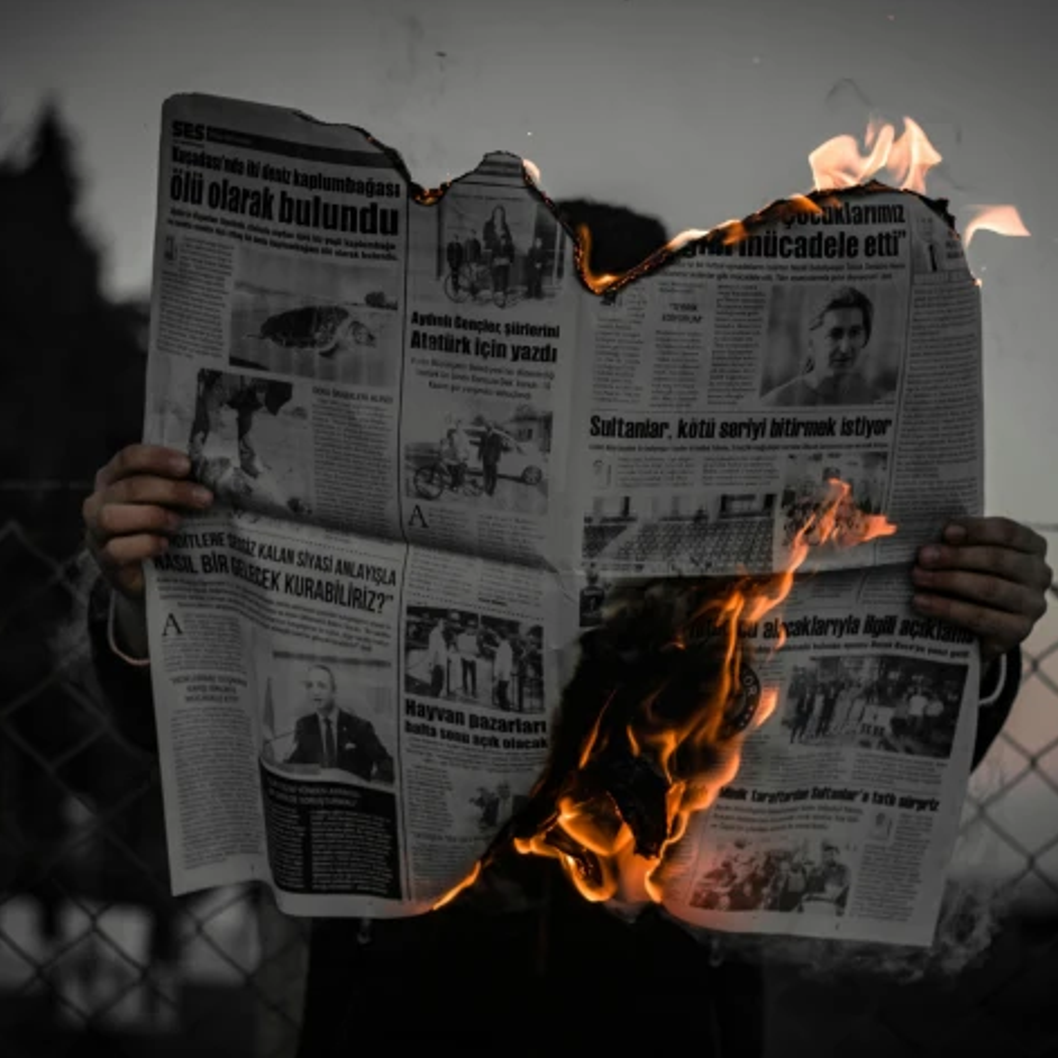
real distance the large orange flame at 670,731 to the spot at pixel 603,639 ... 7.7 centimetres
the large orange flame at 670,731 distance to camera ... 106.0 centimetres
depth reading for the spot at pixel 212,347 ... 104.0 centimetres
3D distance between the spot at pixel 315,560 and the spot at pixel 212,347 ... 15.5 centimetres
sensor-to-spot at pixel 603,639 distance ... 105.1 centimetres
